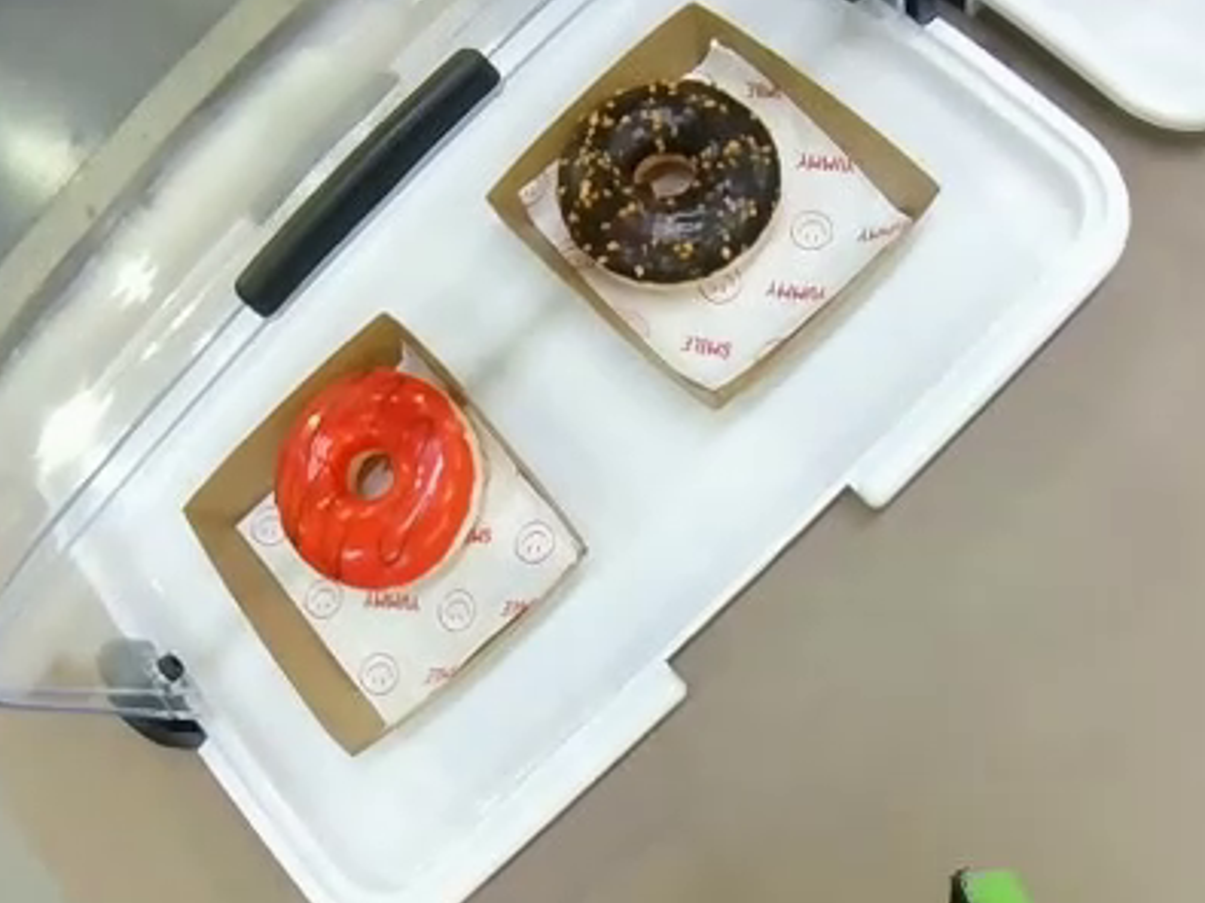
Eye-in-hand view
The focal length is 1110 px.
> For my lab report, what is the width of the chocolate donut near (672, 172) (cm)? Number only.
9.1
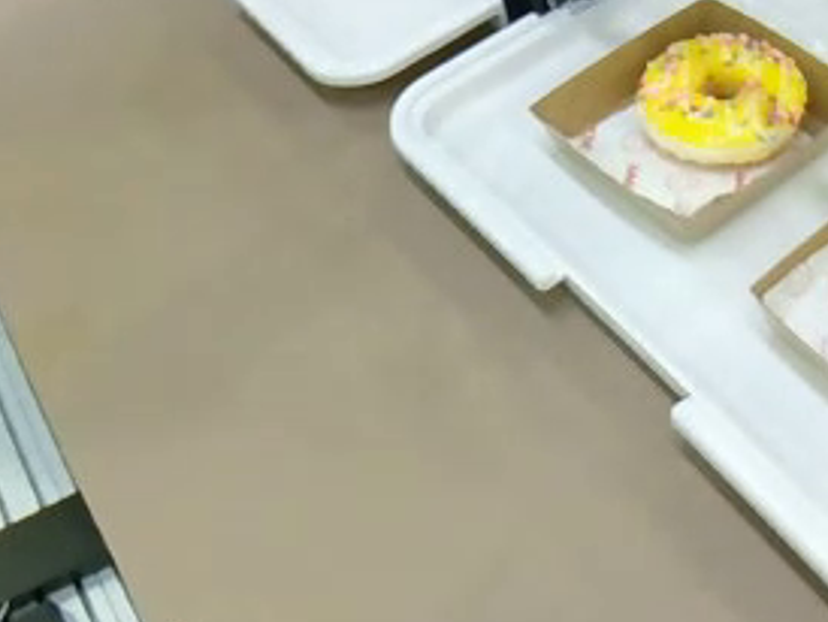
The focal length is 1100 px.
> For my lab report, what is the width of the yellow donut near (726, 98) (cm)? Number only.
9.2
